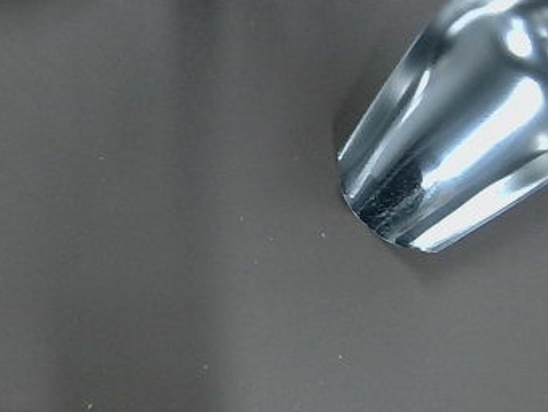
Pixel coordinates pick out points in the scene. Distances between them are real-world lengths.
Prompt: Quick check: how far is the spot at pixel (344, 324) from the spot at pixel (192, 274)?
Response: 8.4 centimetres

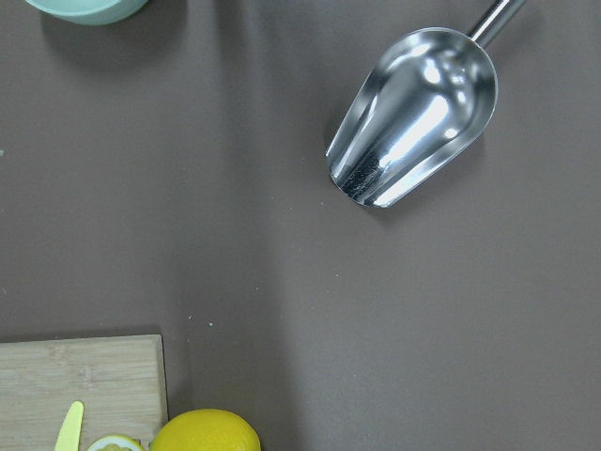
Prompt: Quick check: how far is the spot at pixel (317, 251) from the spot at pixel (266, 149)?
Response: 10.0 centimetres

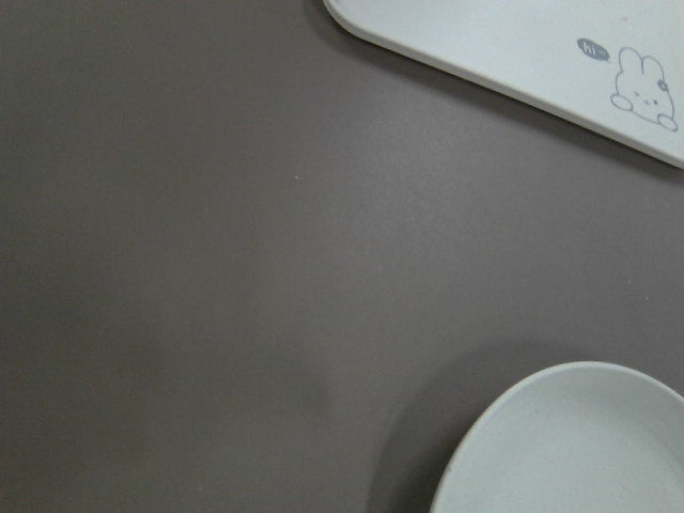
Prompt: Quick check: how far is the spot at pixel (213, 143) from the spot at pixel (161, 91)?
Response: 4.0 centimetres

